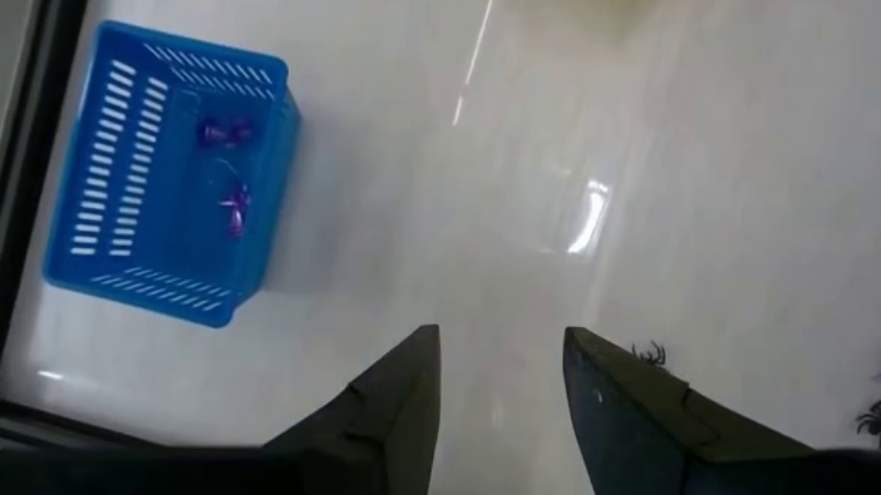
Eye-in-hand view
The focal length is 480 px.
Which way along the image's horizontal axis does the black toy spider @ [880, 421] need to go to meet the blue basket @ [149, 251]? Reply with left or right. Answer: left
Does the black toy spider @ [880, 421] need to move down or up in the image so that it reaches the blue basket @ [149, 251]? Answer: up
